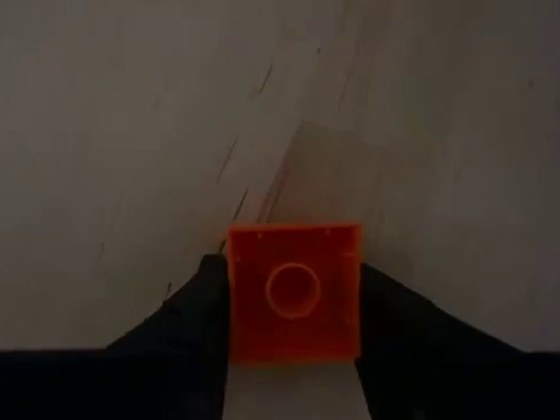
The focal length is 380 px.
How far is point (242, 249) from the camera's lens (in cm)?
9.0

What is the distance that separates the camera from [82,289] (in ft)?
0.35

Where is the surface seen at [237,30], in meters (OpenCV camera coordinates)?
(-0.013, -0.054, 0.113)

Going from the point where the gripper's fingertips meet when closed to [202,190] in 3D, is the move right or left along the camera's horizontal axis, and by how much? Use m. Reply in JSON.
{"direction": "left", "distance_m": 0.027}

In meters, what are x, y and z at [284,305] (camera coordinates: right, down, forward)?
(0.001, 0.023, 0.089)

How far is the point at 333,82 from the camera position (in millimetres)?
115

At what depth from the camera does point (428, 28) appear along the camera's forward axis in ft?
0.39

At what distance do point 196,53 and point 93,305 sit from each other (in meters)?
0.08

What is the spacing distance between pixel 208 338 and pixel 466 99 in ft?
0.34

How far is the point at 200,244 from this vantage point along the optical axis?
109 millimetres

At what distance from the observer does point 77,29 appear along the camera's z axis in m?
0.11

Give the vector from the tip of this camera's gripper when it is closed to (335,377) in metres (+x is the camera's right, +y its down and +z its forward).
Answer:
(0.012, 0.029, 0.001)

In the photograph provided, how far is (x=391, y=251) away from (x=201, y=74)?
7.7cm

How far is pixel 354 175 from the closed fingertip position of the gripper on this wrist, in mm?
36

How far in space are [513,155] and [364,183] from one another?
0.05 m

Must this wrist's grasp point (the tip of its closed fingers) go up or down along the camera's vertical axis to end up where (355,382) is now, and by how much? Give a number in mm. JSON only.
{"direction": "down", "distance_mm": 30}

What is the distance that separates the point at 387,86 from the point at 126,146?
0.263 ft

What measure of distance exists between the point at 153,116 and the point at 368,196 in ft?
0.22

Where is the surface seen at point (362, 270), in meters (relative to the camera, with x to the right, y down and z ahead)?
(0.021, 0.015, 0.098)

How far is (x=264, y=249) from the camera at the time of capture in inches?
3.56

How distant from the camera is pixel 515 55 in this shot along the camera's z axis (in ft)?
0.39

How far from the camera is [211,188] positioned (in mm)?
110
